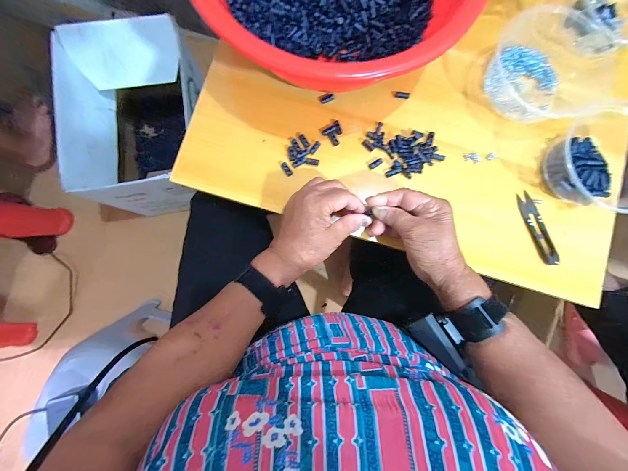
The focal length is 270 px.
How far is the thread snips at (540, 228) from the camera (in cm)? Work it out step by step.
Opposite edges: (523, 191), (556, 265)
Real span ~ 11.0 cm
Apparent span = sqrt((556 - 523)**2 + (265 - 191)**2) = 81 px
Distance from the camera = focal length * real span / apparent span = 270 * 11.0 / 81 = 36.7 cm
